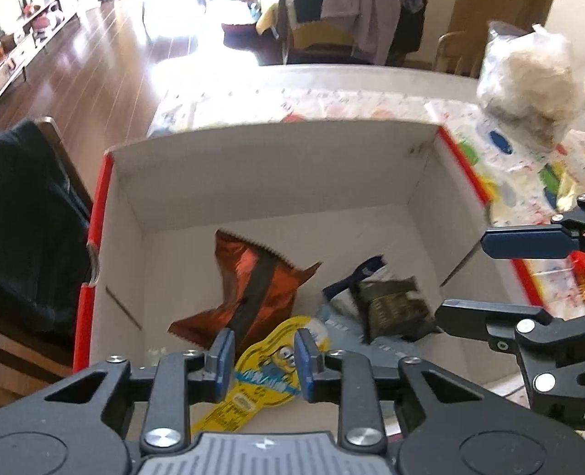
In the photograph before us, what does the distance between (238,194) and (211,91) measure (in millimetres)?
248

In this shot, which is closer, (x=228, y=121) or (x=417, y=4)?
(x=228, y=121)

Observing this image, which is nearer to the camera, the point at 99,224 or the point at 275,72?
the point at 99,224

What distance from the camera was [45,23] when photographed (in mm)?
2067

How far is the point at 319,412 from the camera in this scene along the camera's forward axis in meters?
0.227

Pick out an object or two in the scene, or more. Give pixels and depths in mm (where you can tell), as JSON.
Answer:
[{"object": "orange foil packet", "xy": [254, 284], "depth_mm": 227}, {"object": "white cardboard box", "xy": [268, 165], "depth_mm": 275}, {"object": "yellow cartoon-printed packet", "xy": [268, 378], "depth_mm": 219}, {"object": "dark green packet", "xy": [394, 311], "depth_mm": 225}, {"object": "blue-and-white packet", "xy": [363, 274]}, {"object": "black garment", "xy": [7, 225], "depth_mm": 349}]

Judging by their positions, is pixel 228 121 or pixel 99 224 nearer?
pixel 99 224

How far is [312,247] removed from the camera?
12.19 inches

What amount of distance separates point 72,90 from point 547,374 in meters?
2.580

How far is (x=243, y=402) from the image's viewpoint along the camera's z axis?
0.213 meters

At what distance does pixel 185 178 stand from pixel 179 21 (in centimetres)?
304.5

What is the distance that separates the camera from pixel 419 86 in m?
0.511

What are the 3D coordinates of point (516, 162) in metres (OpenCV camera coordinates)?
(0.334, -0.114, 0.423)

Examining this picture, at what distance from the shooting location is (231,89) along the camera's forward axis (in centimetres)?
46.0

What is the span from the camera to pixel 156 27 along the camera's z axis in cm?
243.3

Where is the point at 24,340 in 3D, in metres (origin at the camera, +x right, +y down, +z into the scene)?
(-0.411, 0.155, 0.394)

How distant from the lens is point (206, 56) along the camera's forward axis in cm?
205.8

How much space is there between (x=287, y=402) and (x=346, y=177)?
0.194m
